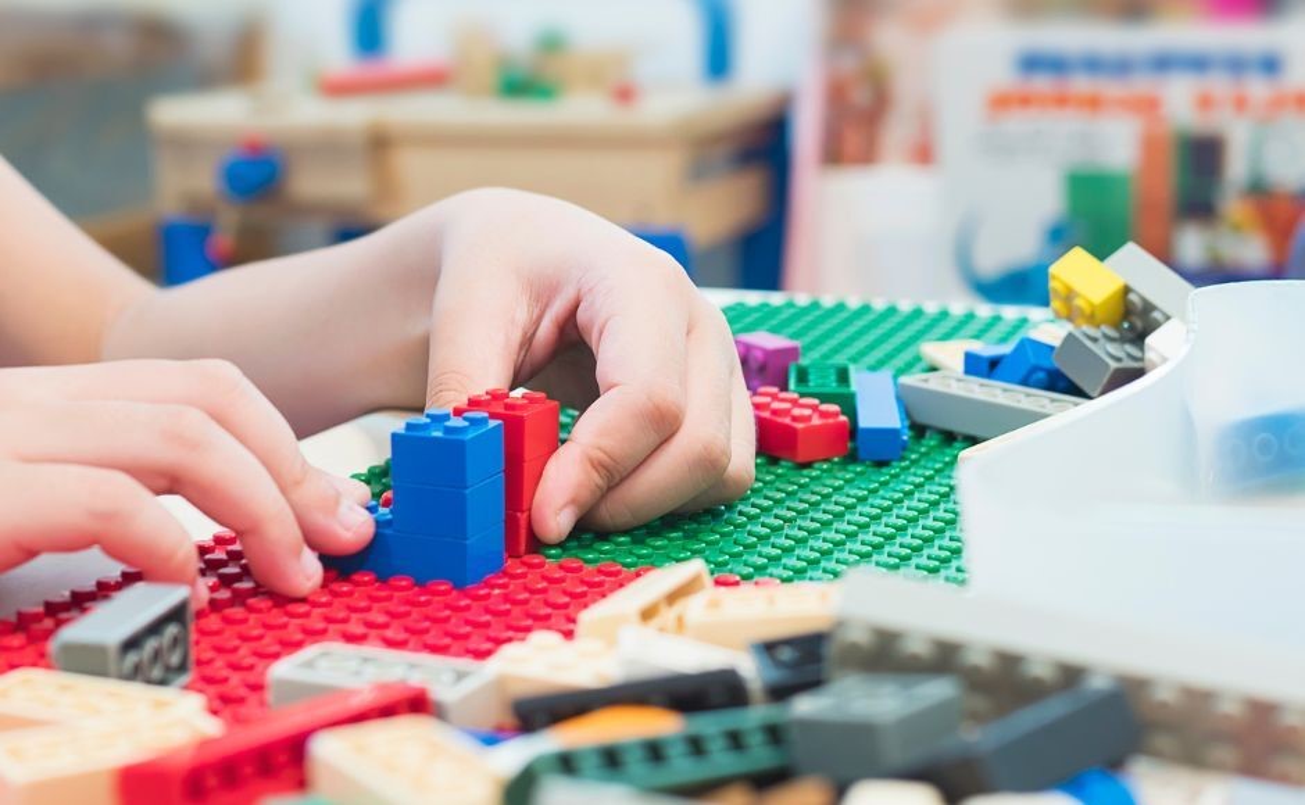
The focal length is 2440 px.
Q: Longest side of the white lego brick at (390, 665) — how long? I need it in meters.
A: I'd guess 0.030 m.
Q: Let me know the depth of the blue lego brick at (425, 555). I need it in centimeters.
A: I'd estimate 37.6 cm.
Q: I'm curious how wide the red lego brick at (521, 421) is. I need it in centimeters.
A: About 1.5 cm across.
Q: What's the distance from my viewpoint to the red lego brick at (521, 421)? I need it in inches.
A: 15.3 in, roughly.
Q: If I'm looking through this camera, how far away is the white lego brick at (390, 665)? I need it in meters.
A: Depth: 0.322 m.
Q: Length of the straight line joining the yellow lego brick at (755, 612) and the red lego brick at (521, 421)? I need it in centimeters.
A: It comes to 7.4 cm.
